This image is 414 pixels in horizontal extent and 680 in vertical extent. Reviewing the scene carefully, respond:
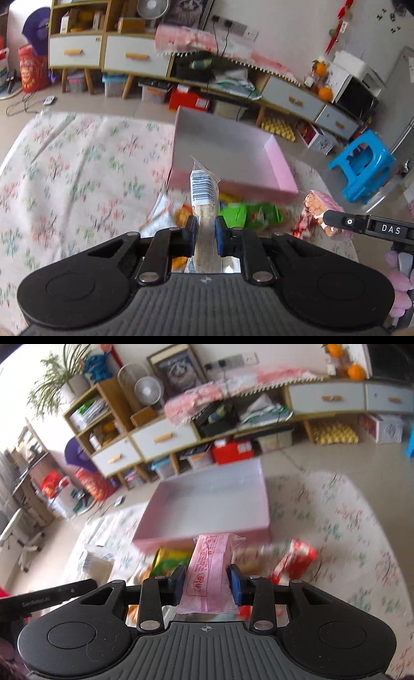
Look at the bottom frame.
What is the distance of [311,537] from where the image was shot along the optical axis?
0.28 metres

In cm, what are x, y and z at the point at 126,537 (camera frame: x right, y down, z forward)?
(-19.8, 3.6, 44.3)

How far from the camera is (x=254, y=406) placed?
0.86 m

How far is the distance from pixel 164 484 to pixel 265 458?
743mm

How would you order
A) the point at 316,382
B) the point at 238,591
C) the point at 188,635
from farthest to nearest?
the point at 316,382, the point at 238,591, the point at 188,635

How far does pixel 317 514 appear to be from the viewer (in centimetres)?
29.8

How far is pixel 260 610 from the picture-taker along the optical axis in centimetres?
6.5

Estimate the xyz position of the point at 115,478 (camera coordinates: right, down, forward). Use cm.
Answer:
(-71.5, -34.1, 135.4)

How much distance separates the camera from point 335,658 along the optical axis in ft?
0.11

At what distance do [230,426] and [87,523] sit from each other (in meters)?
0.81

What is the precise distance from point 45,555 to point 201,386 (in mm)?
2001

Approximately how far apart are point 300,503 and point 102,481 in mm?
1500

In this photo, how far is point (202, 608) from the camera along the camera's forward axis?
4.42 inches

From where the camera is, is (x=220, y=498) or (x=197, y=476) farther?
(x=197, y=476)

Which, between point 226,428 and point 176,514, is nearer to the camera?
point 176,514

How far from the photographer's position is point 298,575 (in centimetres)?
23.4

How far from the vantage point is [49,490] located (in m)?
1.33

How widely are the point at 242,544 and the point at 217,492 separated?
0.17 m

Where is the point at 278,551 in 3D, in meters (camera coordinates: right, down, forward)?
(0.110, 0.046, 0.283)

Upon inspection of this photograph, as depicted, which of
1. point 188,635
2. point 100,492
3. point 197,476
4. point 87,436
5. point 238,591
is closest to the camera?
point 188,635

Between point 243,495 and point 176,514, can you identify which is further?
point 176,514

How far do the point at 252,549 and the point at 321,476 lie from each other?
0.23 meters

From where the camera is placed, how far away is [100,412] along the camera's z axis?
0.88 m
